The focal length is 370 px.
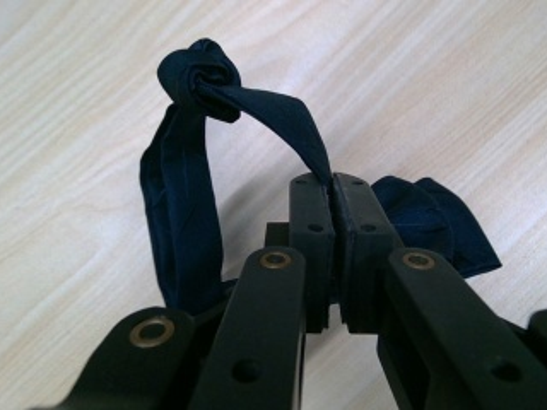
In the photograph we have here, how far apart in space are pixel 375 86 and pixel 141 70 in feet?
0.38

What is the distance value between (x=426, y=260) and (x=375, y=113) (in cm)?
10.9

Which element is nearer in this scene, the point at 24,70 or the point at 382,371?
the point at 382,371

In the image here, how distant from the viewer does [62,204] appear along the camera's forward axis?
18.3 centimetres

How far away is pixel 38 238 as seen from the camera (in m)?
0.18

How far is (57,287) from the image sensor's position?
0.18 metres

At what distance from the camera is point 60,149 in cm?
18.8

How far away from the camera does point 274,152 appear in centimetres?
17.2

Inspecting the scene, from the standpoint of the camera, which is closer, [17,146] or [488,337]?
[488,337]

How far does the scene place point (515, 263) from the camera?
149 mm

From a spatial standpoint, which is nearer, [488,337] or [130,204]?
[488,337]

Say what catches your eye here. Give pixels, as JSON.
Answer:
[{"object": "knot", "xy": [200, 77]}, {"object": "navy cloth strip", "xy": [281, 117]}]

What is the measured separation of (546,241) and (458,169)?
4.7 centimetres

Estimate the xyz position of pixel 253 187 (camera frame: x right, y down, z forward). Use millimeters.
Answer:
(-9, -8, 171)

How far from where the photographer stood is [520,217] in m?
0.15

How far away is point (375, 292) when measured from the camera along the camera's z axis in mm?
84

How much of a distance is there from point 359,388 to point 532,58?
6.58 inches

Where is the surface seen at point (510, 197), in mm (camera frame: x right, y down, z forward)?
(103, -3, 154)
